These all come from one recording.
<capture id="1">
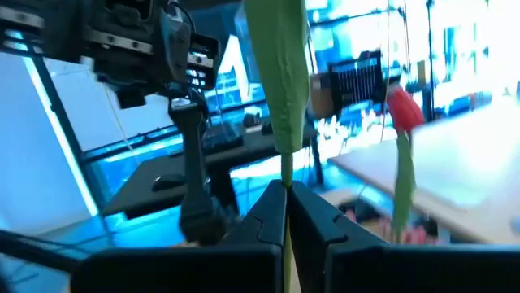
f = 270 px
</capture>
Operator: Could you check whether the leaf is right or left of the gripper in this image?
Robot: right
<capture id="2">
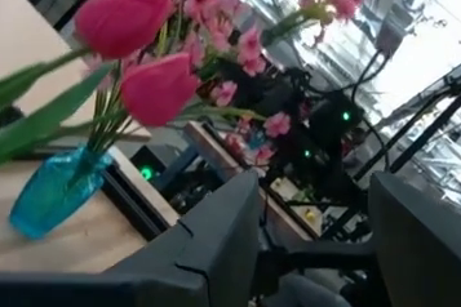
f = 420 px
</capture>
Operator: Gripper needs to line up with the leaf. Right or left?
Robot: left
